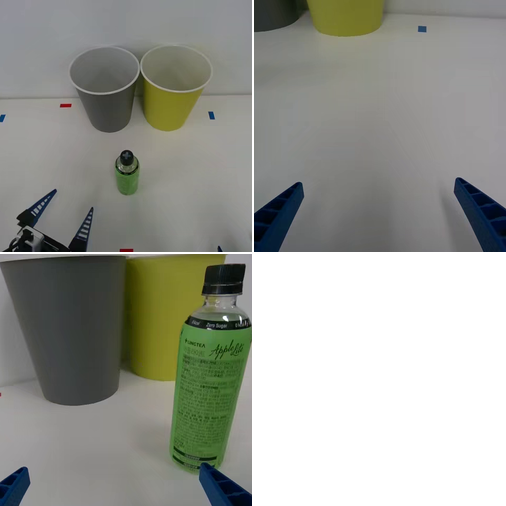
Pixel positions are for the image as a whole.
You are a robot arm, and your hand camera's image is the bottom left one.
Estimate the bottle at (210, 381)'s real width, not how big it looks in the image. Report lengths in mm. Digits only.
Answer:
61
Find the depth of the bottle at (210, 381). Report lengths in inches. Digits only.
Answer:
8.1
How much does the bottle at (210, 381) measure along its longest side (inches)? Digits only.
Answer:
7.8
